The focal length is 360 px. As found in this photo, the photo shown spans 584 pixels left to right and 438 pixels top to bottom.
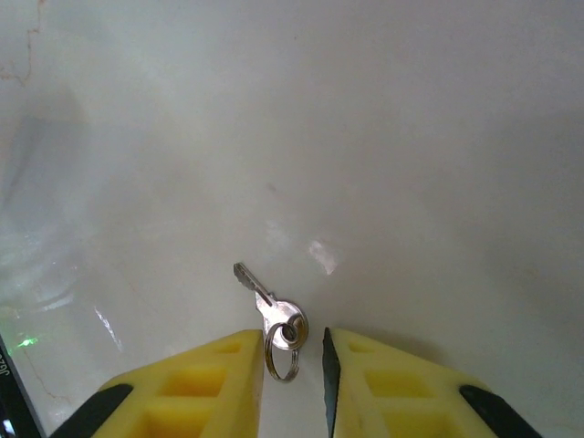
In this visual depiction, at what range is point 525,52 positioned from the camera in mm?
66

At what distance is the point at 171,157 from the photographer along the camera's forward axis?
0.401 ft

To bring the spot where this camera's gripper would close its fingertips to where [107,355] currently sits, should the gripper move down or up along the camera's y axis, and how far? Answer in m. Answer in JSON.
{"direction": "down", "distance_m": 0.028}

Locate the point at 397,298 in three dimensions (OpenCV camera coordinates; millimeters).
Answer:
(25, 19, 85)

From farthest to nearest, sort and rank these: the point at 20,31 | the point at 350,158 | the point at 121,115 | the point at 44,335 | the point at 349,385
the point at 44,335
the point at 20,31
the point at 121,115
the point at 350,158
the point at 349,385

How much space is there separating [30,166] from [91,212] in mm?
59

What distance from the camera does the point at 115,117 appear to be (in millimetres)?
137

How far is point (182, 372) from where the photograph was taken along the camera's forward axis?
2.79 inches

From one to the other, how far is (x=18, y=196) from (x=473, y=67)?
0.724 feet

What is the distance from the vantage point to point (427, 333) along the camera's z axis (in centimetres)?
8.2

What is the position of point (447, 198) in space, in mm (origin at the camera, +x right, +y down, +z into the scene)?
(34, -4, 76)

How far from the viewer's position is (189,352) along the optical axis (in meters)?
0.08

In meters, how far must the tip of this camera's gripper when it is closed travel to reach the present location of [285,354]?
0.01

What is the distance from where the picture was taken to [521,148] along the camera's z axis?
6.8cm

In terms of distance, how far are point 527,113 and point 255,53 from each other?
68 millimetres

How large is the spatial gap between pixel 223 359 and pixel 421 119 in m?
0.07

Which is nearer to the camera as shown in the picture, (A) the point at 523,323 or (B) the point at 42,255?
(A) the point at 523,323

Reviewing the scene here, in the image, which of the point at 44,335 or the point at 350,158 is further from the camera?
the point at 44,335

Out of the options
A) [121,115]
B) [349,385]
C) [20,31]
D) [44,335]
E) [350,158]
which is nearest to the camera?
[349,385]

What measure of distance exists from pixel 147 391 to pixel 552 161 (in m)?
0.08

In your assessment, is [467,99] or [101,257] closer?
[467,99]

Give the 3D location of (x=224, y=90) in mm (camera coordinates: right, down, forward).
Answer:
(-19, -38, 106)

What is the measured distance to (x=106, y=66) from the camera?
13.7cm

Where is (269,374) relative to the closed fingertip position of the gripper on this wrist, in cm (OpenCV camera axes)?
(-0.8, 1.4, 1.5)

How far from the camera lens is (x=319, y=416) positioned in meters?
0.10

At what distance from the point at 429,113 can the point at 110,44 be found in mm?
121

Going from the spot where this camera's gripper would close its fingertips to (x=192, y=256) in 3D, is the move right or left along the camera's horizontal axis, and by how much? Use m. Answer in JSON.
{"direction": "left", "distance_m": 0.034}
